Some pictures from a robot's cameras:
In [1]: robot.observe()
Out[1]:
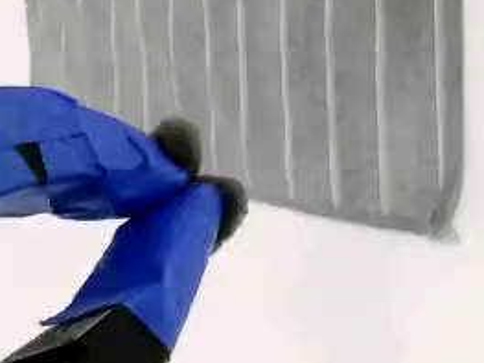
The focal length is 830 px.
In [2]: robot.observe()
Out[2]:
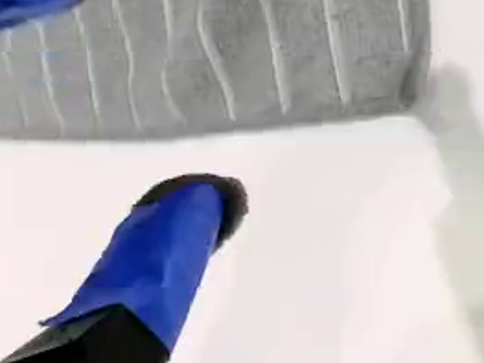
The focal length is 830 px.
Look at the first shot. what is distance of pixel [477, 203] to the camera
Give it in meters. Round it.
0.27 m.

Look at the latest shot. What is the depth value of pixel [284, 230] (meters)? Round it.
0.29 m.

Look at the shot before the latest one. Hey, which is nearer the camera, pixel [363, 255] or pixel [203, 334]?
Pixel [363, 255].

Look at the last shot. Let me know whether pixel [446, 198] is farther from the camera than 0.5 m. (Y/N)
N.

